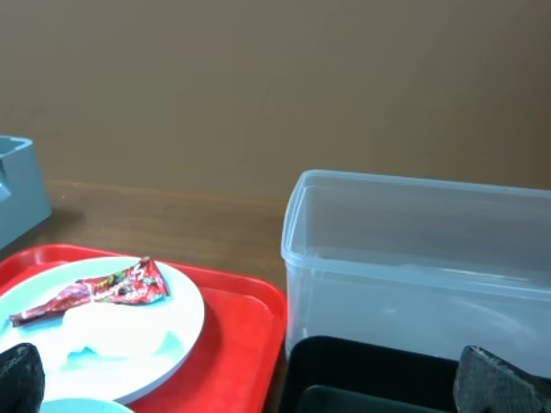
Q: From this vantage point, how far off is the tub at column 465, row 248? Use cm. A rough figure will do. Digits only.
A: 46
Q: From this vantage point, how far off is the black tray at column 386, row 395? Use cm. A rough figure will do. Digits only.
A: 32
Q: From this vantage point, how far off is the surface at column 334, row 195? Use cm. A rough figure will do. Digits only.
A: 46
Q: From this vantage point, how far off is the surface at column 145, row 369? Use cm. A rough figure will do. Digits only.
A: 32
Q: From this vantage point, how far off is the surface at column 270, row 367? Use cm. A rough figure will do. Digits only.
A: 33
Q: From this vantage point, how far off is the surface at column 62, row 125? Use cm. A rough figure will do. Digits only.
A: 64
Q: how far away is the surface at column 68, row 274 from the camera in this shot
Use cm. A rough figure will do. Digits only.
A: 41
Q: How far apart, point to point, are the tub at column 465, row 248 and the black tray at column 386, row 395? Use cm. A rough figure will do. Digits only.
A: 21
